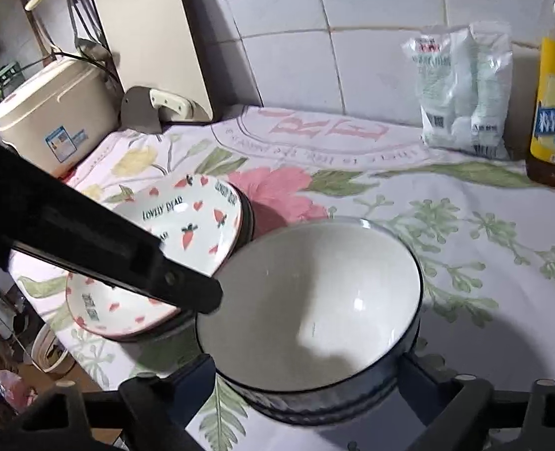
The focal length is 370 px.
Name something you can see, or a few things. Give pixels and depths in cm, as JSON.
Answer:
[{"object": "white bowl", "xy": [312, 300], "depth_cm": 18.6}, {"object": "white bag", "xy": [461, 87], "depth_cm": 32.9}]

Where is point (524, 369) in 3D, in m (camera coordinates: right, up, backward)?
(0.173, -0.096, -0.202)

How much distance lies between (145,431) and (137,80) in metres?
0.70

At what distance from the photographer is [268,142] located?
1.632 feet

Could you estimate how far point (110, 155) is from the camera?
25.43 inches

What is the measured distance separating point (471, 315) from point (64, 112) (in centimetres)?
74.7

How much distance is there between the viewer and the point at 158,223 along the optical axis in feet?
1.30

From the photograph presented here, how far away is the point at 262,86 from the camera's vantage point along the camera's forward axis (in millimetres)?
556

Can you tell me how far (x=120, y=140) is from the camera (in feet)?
2.21

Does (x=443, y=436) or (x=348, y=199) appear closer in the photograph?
(x=443, y=436)

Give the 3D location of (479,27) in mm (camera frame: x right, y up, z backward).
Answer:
(189, 203, -284)

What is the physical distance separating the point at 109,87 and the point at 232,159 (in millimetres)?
439

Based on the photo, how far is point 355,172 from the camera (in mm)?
400

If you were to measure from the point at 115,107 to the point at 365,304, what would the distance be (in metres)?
0.77

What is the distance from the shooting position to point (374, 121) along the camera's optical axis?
1.564 ft

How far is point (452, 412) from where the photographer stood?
68 mm

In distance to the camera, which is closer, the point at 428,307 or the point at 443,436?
the point at 443,436

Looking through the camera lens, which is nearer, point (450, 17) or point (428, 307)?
point (428, 307)
